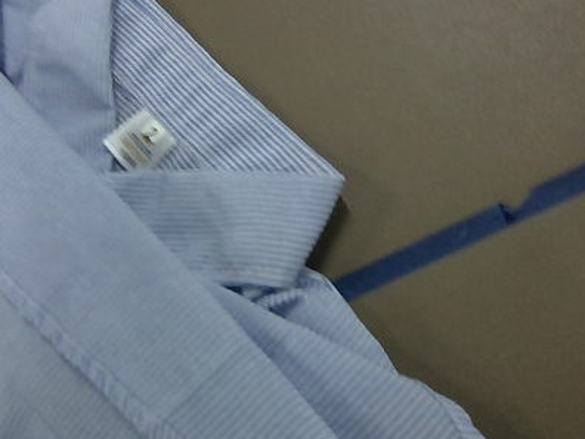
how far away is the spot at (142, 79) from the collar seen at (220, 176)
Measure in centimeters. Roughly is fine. 7 centimeters.
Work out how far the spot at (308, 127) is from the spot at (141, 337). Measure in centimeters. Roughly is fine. 10 centimeters.
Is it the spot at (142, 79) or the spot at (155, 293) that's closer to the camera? The spot at (155, 293).
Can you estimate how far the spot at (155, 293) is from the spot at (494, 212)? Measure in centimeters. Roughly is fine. 12 centimeters.
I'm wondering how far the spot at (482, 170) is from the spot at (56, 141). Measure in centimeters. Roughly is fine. 16 centimeters.
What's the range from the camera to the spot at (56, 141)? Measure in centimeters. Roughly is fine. 27 centimeters.
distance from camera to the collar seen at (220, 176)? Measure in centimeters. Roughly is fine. 27 centimeters.
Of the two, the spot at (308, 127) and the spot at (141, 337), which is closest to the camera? The spot at (141, 337).
